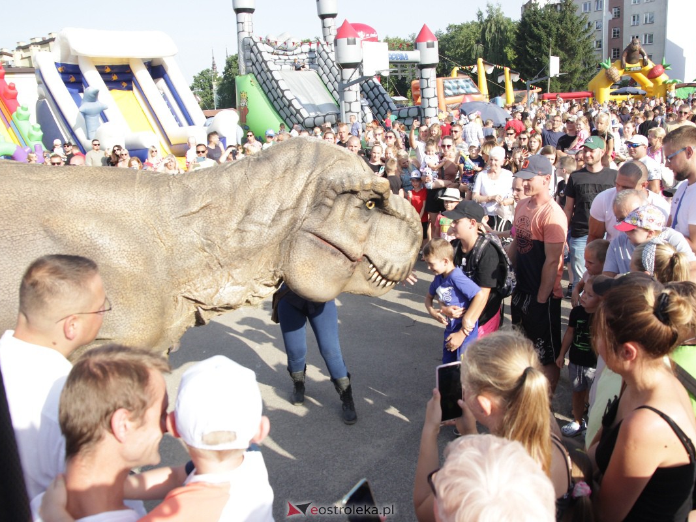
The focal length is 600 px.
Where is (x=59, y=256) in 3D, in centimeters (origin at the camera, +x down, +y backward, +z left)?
(-1, -204, 99)

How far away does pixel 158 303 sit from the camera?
2546 millimetres

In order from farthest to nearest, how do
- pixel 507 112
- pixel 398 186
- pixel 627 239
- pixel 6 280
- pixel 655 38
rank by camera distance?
pixel 655 38 > pixel 507 112 > pixel 398 186 > pixel 627 239 > pixel 6 280

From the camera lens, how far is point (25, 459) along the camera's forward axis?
1.89 meters

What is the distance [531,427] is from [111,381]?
129cm

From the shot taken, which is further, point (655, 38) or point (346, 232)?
point (655, 38)

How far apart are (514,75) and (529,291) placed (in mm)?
30927

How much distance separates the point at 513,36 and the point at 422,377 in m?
64.4

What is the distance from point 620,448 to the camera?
208 centimetres

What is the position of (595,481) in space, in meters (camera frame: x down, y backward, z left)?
(0.83, -2.28, -0.93)

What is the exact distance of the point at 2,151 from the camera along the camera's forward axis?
14.5 metres

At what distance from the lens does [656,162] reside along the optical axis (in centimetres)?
704

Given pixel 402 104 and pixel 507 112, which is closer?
pixel 507 112

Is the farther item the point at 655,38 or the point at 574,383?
the point at 655,38

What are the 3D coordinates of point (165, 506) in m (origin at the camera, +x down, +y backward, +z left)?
(0.65, -1.60, 0.49)

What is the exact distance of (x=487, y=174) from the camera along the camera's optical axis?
7583 mm

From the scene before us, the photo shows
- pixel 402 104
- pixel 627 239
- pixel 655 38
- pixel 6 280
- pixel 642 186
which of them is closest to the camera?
pixel 6 280

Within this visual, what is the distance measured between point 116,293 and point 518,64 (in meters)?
60.1

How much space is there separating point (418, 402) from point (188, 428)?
3402mm

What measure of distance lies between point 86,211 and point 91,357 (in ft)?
3.11

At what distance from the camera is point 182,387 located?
1.69 meters

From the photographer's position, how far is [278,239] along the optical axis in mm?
2726

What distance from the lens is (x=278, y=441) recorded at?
436cm
